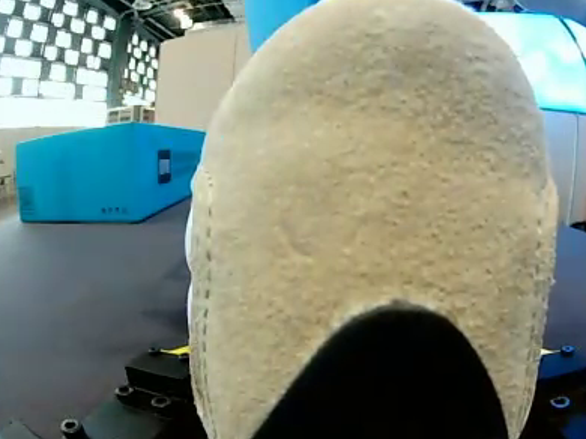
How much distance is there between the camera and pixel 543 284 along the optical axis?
0.173 feet

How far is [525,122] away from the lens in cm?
5.3

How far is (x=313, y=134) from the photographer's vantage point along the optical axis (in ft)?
0.191

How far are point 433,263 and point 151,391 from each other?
92 millimetres

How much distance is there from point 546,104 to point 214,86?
7.725 ft

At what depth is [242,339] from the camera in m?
0.059

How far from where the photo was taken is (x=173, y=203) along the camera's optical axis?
1.824 ft

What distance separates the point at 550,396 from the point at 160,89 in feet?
9.719

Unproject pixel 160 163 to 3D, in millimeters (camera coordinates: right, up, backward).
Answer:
(-225, 90, -492)

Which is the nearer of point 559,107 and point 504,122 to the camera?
point 504,122

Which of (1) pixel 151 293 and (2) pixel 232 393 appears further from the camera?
(1) pixel 151 293

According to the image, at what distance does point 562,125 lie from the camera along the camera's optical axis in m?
1.811

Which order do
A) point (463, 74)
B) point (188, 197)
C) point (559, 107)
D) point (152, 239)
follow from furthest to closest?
point (559, 107) > point (188, 197) > point (152, 239) > point (463, 74)

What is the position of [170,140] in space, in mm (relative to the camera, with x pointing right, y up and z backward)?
(-224, 136, -529)

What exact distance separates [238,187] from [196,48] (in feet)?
9.111

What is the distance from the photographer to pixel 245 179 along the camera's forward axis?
0.202 feet

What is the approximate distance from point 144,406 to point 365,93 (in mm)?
102

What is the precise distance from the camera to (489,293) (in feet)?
0.168

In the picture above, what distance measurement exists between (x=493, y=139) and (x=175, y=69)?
2.861 meters

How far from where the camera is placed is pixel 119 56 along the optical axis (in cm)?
501.9

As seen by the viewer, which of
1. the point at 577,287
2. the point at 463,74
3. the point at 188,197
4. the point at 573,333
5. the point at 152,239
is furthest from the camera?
the point at 188,197

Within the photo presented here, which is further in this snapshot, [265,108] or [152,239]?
[152,239]

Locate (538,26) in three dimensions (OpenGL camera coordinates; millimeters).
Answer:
(1359, 1164, -1181)
